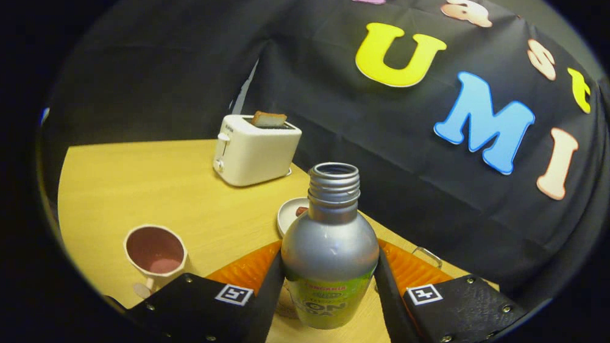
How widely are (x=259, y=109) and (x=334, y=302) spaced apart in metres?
0.973

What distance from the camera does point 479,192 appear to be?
1.470 feet

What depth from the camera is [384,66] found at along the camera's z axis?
571mm

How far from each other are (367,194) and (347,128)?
27.8cm

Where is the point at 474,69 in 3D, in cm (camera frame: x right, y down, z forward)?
(54.7, -39.2, 39.4)

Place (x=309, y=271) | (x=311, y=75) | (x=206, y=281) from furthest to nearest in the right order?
(x=311, y=75) > (x=309, y=271) > (x=206, y=281)

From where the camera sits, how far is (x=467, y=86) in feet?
1.394

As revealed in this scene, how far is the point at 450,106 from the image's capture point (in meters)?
0.473

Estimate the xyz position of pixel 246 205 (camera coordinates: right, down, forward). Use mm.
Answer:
(-129, 84, 421)

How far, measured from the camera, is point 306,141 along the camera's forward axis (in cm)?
78.3

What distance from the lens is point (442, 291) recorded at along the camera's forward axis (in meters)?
0.058

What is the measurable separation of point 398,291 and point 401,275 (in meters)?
0.015

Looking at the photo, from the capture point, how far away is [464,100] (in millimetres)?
442

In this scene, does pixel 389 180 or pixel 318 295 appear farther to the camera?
pixel 389 180

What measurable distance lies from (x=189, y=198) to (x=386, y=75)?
71.7 cm

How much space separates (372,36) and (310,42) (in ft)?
0.950

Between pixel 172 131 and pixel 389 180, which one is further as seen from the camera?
pixel 172 131

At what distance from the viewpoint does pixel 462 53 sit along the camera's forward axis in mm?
400

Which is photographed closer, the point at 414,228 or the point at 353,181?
the point at 353,181

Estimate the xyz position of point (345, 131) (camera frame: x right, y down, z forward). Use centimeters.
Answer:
(14.3, -16.2, 68.5)

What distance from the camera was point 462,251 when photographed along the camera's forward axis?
1.582 ft

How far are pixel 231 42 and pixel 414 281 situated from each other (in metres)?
1.106

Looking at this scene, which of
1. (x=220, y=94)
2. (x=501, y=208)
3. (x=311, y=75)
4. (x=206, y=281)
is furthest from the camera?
(x=220, y=94)
